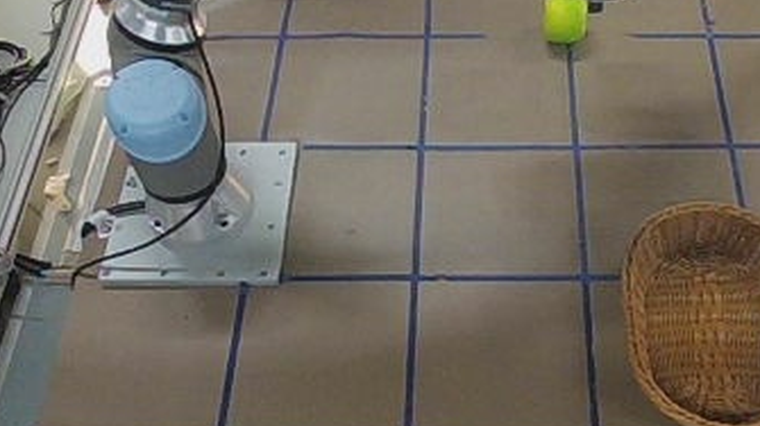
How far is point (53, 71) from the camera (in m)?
2.300
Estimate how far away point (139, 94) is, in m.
1.032
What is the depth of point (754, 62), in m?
1.389
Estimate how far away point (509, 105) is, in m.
1.346
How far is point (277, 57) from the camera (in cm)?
139.6
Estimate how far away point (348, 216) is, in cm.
123.4
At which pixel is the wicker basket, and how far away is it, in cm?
(724, 341), 111.1 cm
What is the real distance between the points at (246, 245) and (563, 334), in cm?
47.0
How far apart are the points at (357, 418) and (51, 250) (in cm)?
151.0
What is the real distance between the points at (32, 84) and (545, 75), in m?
1.630
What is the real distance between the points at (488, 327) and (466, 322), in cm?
3.2
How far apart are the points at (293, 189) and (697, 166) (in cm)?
61.3
